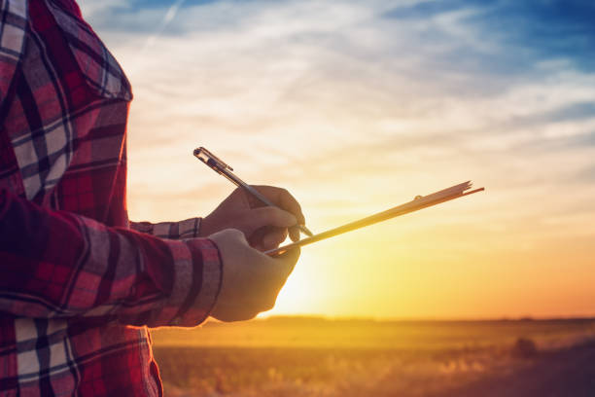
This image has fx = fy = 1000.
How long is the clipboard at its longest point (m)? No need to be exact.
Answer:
0.3
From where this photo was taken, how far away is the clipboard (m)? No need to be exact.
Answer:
1.3
